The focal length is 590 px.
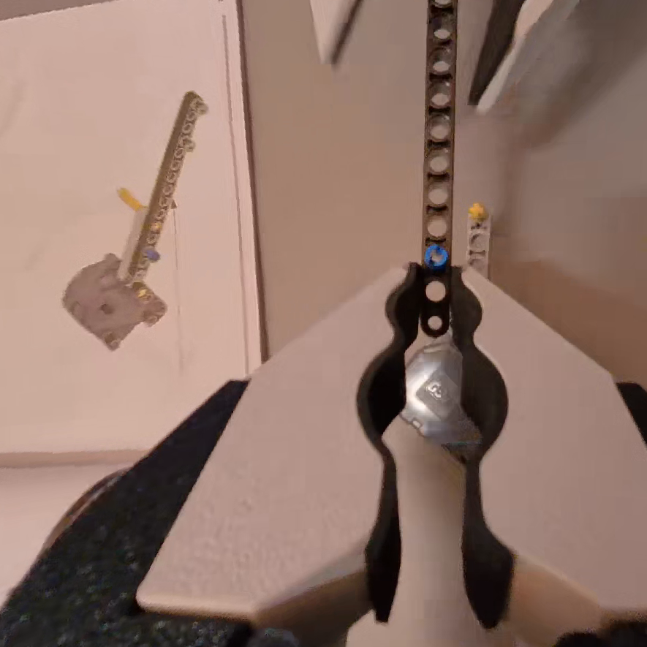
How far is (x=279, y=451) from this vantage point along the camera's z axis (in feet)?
0.28

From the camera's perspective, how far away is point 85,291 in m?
0.25

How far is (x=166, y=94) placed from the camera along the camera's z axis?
25.8 centimetres

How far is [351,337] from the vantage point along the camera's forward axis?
108mm

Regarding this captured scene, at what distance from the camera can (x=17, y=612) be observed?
70 millimetres

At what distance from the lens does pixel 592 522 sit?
0.222 feet

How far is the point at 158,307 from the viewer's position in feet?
0.80

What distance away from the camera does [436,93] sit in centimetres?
14.6
